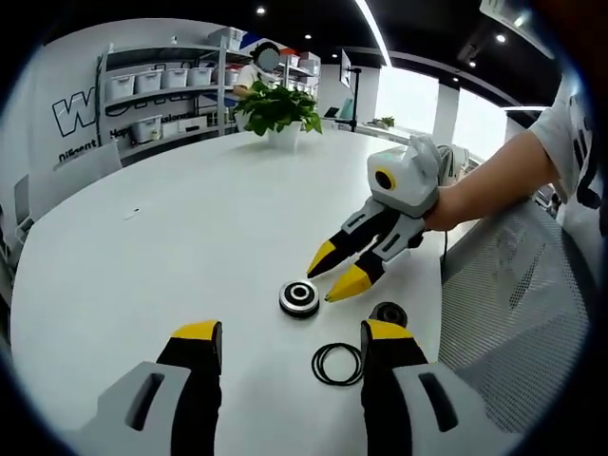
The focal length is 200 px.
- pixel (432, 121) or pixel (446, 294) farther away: pixel (432, 121)
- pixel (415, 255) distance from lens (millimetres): 294
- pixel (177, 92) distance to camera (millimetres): 1484
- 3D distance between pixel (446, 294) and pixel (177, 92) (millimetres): 2559
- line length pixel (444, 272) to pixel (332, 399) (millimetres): 280
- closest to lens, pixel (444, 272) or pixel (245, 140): pixel (444, 272)
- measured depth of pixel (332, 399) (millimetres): 125
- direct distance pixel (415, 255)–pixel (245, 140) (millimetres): 1016
